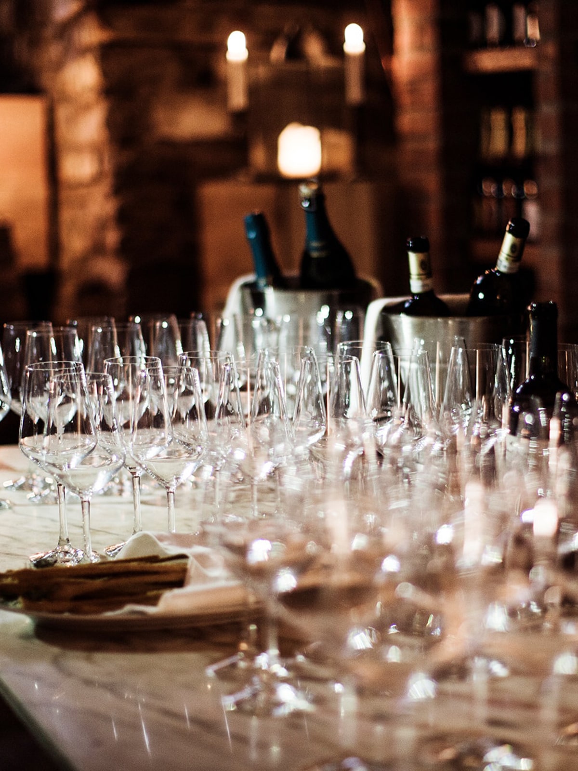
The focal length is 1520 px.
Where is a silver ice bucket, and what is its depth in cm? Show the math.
Location: (438, 331)
Edge pixels: (365, 331), (518, 331)
Apparent span = 518 − 365 = 153 px
True span ≈ 21.4 cm
Depth = focal length × true span / apparent span = 1520 × 21.4 / 153 = 212.6 cm
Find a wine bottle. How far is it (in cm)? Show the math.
Location: (540, 363)
Edge pixels: (514, 432), (549, 301)
Apparent span = √((549 − 514)² + (432 − 301)²) = 136 px
True span ≈ 17.8 cm
Depth = focal length × true span / apparent span = 1520 × 17.8 / 136 = 198.9 cm
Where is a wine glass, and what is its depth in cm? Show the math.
Location: (264, 576)
Edge pixels: (256, 472), (264, 715)
Apparent span = √((264 − 256)² + (715 − 472)²) = 243 px
True span ≈ 24.2 cm
Depth = focal length × true span / apparent span = 1520 × 24.2 / 243 = 151.4 cm
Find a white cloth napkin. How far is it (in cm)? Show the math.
Location: (197, 580)
Edge pixels: (128, 540), (242, 608)
Apparent span = √((242 − 128)² + (608 − 540)²) = 133 px
True span ≈ 14.5 cm
Depth = focal length × true span / apparent span = 1520 × 14.5 / 133 = 165.7 cm
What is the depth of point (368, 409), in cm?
194.6
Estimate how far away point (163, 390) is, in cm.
188.1
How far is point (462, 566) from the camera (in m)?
1.409
